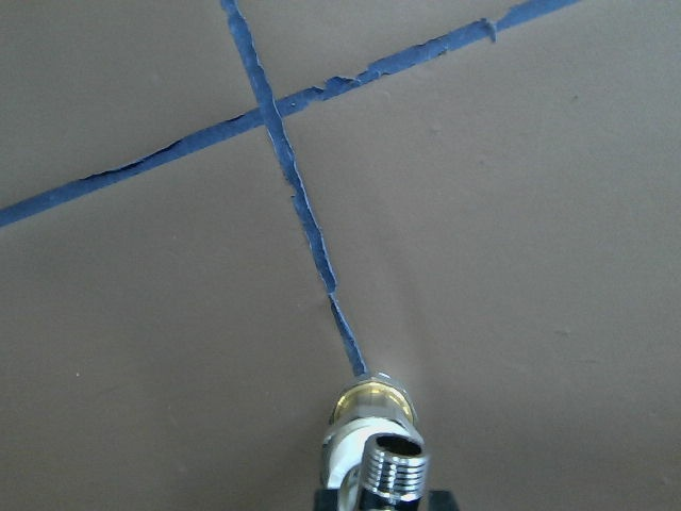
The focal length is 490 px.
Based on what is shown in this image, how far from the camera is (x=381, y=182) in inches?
10.56

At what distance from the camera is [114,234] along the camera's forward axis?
282 mm

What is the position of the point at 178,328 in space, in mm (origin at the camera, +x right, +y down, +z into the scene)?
(-93, 42, 279)

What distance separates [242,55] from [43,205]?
144 millimetres

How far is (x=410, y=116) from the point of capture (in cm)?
26.7

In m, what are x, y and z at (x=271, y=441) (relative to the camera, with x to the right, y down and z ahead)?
(-0.039, 0.105, 0.275)

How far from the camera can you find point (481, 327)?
10.42 inches

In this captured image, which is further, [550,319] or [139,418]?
[139,418]

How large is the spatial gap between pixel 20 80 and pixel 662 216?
14.38 inches

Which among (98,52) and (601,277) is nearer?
(601,277)

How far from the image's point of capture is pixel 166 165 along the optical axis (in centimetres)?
27.9

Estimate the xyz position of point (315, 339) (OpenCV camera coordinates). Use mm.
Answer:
(-15, 47, 272)

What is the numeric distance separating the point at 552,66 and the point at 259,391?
0.777ft

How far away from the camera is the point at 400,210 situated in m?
0.268

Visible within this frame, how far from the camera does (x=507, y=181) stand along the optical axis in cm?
26.3

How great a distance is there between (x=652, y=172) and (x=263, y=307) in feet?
0.719

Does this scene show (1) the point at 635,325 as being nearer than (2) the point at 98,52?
Yes

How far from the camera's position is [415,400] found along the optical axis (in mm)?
268

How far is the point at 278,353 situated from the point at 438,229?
4.41 inches

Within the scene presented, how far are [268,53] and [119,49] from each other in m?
0.087

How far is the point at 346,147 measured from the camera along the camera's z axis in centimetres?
27.0
